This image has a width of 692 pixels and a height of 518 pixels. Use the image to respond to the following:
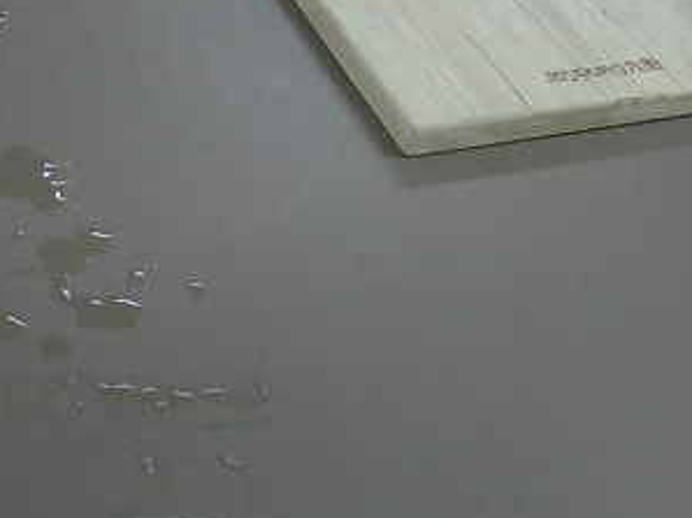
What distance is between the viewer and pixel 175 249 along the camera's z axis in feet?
1.384

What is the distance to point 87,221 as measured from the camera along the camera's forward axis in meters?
0.423

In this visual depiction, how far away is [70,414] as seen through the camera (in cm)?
35.7

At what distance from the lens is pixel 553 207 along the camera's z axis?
1.592 feet

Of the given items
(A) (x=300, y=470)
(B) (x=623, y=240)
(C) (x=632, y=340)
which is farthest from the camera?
(B) (x=623, y=240)

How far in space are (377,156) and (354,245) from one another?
6.1cm

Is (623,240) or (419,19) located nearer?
(623,240)

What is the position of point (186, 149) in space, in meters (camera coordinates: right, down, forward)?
(-0.070, -0.048, 0.467)

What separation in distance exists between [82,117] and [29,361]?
0.463ft

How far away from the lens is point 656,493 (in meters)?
0.383

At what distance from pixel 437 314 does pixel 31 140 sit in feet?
0.616

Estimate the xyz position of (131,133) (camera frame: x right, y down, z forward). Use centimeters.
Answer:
(-9.5, -5.5, 46.7)

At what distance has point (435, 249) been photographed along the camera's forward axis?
451 mm

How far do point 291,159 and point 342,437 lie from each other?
15.0 cm

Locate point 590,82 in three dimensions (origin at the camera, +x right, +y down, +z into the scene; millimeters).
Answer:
(119, -86, 532)

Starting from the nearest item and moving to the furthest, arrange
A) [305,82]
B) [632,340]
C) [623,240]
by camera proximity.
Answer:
[632,340] < [623,240] < [305,82]

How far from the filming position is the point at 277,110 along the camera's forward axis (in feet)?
1.640

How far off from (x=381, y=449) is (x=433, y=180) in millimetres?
153

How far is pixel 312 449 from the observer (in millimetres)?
367

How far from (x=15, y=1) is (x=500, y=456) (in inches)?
12.94

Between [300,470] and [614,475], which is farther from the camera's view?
[614,475]

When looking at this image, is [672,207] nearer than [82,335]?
No

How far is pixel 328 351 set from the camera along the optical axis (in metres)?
0.399
